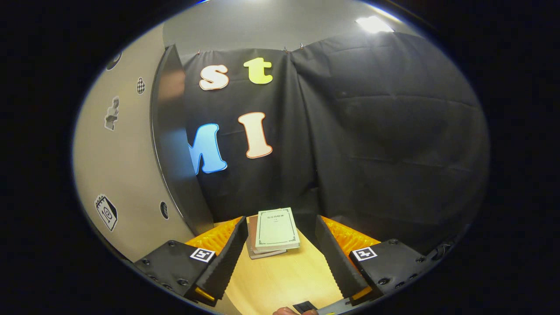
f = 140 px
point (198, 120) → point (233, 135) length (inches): 9.3
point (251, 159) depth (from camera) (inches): 33.4
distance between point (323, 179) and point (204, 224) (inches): 27.1
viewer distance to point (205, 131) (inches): 26.7
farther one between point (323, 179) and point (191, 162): point (323, 179)
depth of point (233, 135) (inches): 30.5
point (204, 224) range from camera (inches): 16.5
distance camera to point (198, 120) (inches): 25.7
